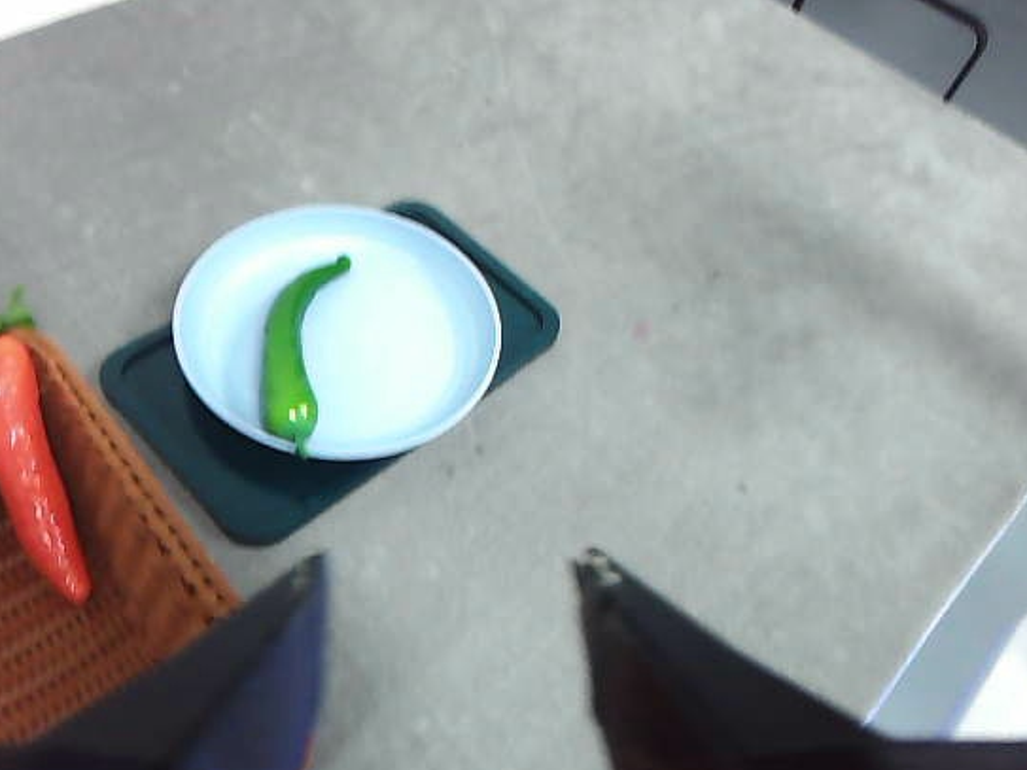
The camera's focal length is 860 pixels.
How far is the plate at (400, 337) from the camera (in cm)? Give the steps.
True size ≈ 20.2 cm
Opposite edges: (173, 332), (500, 332)
Apparent size = 500 - 173 = 327 px
Distance = focal length * true size / apparent size = 860 * 20.2 / 327 = 53.1 cm
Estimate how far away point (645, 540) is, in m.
0.50
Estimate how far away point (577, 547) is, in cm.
49.0
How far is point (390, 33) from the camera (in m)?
0.77
